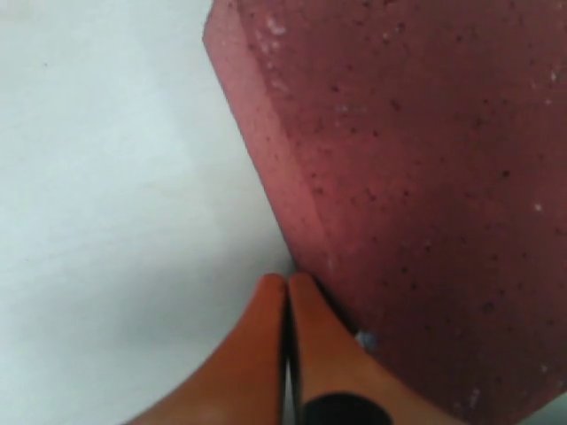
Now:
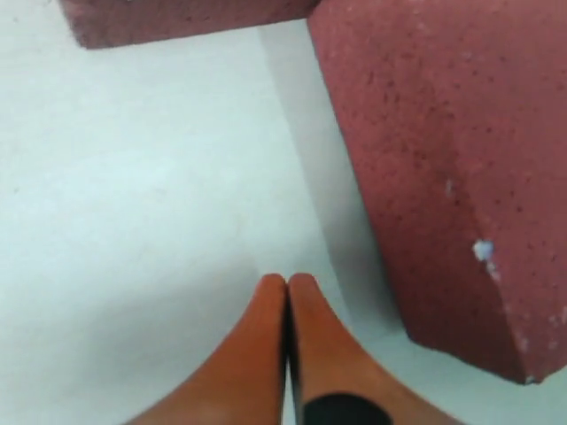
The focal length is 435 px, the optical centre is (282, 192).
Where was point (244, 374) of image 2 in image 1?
on the gripper
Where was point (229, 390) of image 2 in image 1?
on the gripper
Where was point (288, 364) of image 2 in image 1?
on the gripper
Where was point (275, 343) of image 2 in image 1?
on the gripper
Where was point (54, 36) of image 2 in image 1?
out of view
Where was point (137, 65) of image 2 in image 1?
out of view
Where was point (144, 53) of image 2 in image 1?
out of view
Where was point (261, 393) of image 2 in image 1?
on the gripper
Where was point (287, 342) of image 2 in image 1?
on the gripper
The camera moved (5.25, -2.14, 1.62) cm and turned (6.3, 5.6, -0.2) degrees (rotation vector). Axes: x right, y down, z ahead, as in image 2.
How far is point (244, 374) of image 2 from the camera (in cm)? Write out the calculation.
Same point in image 1: it moves with the camera, so can't triangulate
Estimated depth ≈ 7.2 cm
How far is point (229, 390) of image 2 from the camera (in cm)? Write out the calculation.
Same point in image 1: it moves with the camera, so can't triangulate
Estimated depth ≈ 6.7 cm
